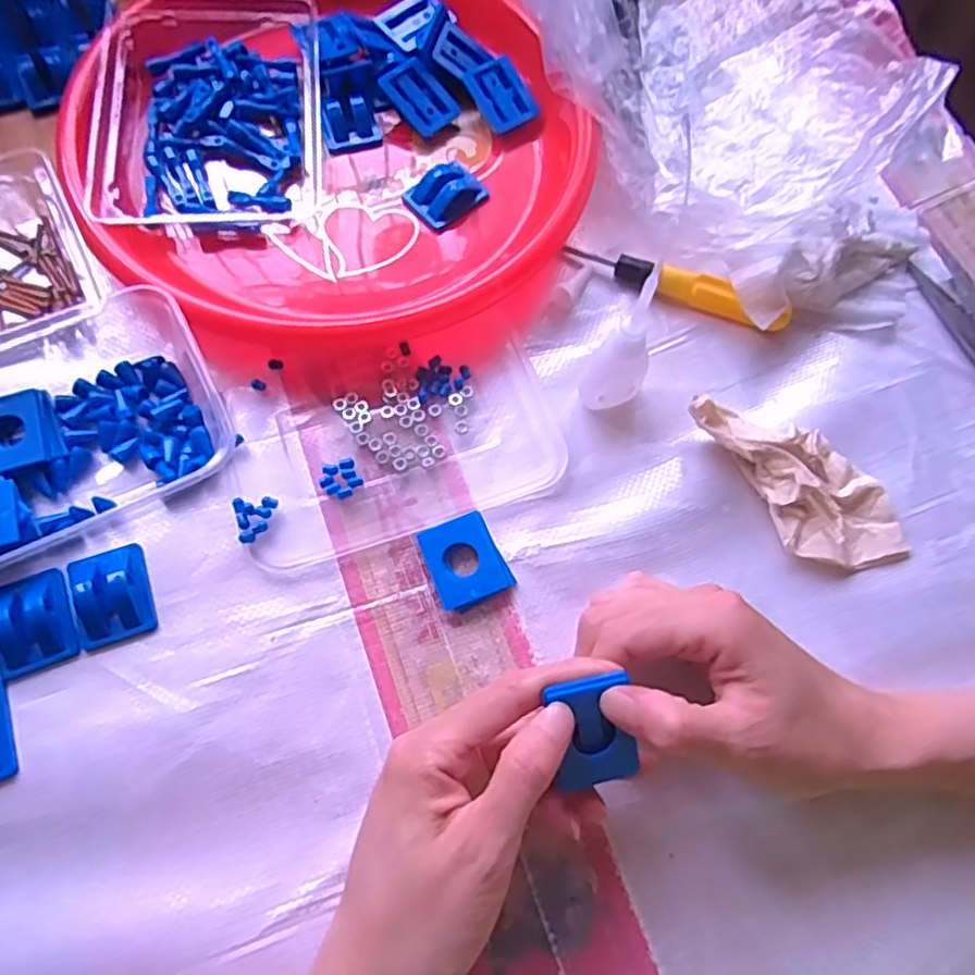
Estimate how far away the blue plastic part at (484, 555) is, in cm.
35.0
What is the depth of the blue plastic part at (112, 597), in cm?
33.5
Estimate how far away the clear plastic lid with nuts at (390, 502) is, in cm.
37.3
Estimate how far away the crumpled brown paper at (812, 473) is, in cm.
36.3
